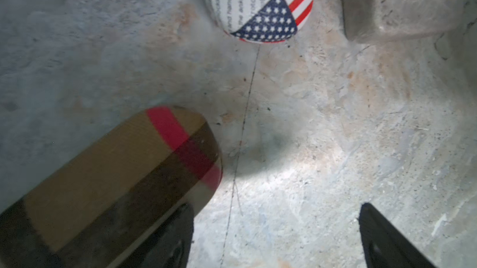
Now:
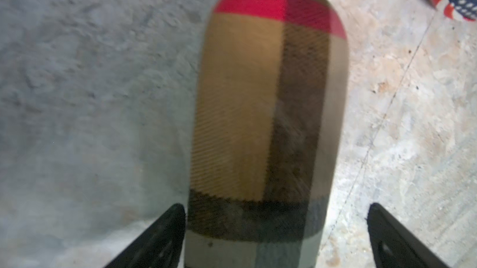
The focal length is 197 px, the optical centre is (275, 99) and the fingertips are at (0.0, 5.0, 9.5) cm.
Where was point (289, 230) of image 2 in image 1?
out of view
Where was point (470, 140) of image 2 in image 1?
[362, 143]
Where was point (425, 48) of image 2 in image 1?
[262, 71]
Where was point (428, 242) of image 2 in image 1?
[355, 258]
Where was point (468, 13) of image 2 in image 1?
[258, 40]
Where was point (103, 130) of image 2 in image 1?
out of view
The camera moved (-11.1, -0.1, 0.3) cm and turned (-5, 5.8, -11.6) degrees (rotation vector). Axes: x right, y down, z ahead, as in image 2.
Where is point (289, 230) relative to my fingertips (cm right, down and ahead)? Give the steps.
Same point in image 1: out of view, so can't triangulate
Depth ≈ 7.6 cm
Right of the camera ≈ 0.5 cm
Down from the camera ≈ 4.7 cm
From the fingertips = (right, down, depth) − fingertips = (0.5, 4.7, 7.6) − (0.0, 5.0, 9.5) = (0.5, -0.3, -1.9) cm
Is that point where the fingertips would close? maybe
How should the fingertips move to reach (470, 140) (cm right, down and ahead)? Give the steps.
Same point in image 1: (362, 143)
Lens distortion: small
Corrected for the turn = (362, 143) rotated by (5, -5.8, 11.6) degrees = (330, 138)
Shift in x = 330 − 470 = -140 px
Pixels from centre = 330 − 275 = 55 px
Depth = (focal length × move right − pixels from centre × move ahead) / shift = (197 × (-11.1) − 55 × 0.3) / (-140) = (-2186.7 − 16.5) / (-140) = -2203.2 / (-140) = 15.7 cm
Right of the camera ≈ 15.6 cm
Down from the camera ≈ 3.1 cm
From the fingertips = (right, down, depth) − fingertips = (15.6, 3.1, 15.7) − (0.0, 5.0, 9.5) = (15.6, -1.9, 6.2) cm
Is that point where the fingertips would close? no
